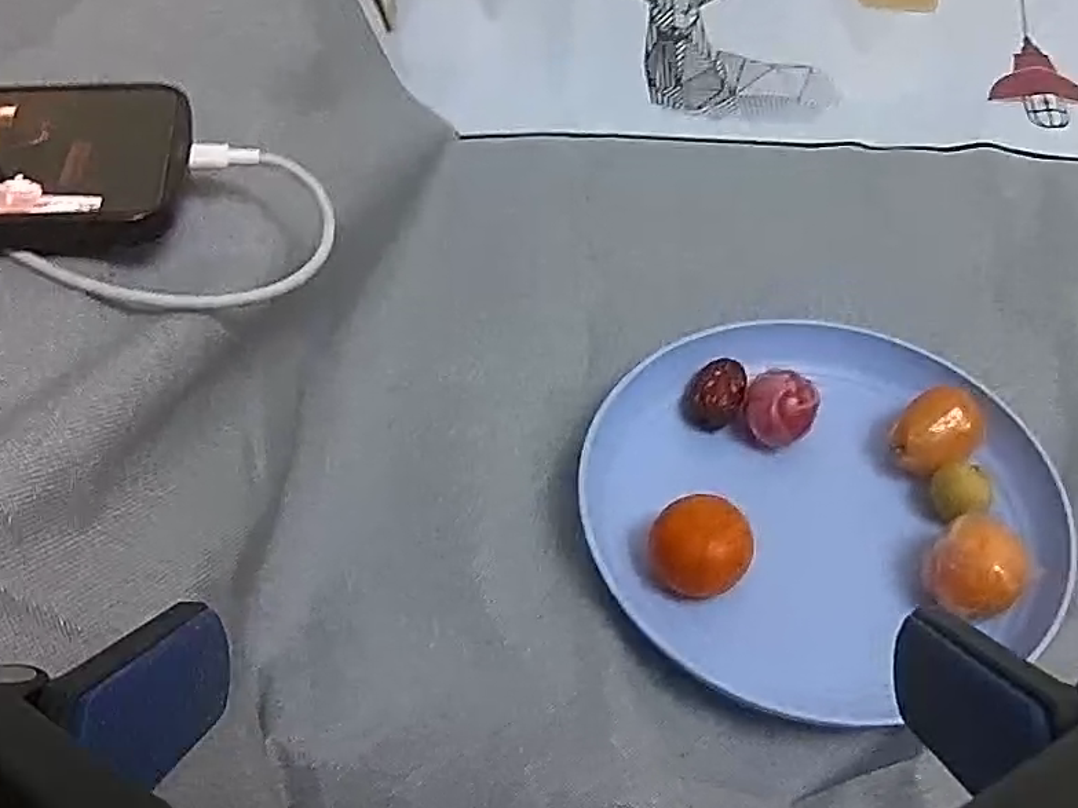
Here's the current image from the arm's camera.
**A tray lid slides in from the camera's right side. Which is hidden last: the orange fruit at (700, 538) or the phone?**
the phone

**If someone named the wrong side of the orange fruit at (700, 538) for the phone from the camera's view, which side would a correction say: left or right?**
left

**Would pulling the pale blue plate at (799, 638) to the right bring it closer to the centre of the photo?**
no

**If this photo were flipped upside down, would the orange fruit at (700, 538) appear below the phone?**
no

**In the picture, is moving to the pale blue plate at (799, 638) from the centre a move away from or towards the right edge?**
towards

